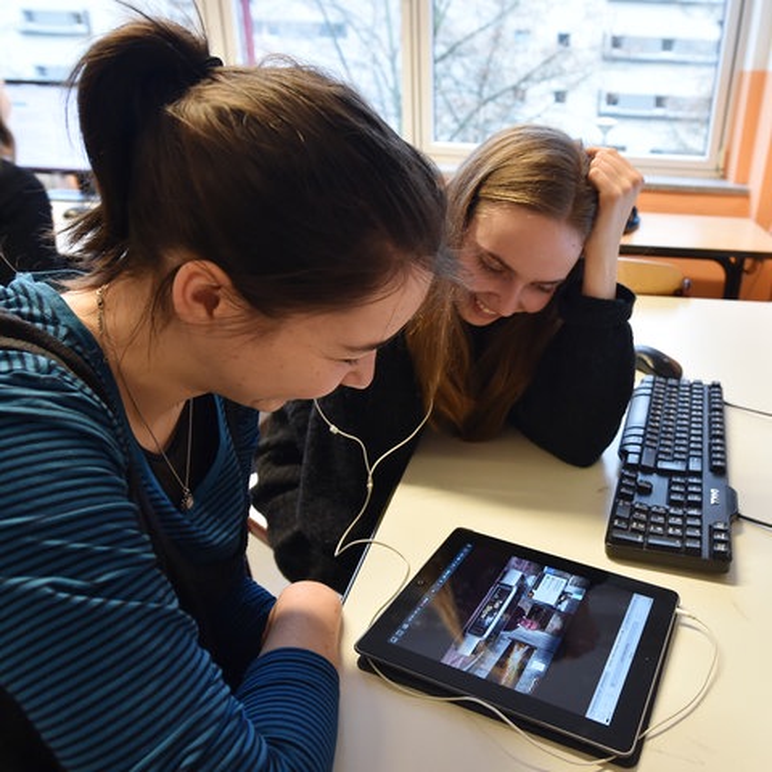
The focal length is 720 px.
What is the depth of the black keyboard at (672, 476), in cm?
97.5
